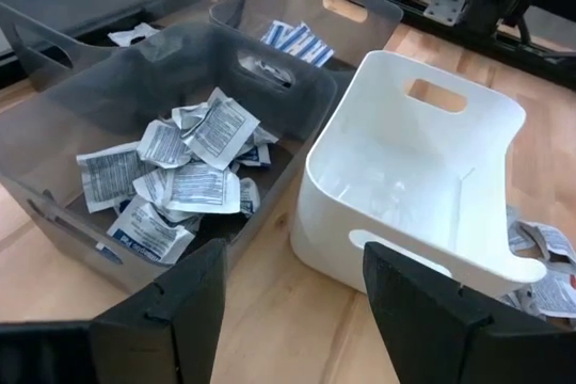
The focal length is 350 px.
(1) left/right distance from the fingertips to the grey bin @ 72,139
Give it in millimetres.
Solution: Left: 145 mm
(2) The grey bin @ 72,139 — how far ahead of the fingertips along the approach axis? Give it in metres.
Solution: 0.138 m
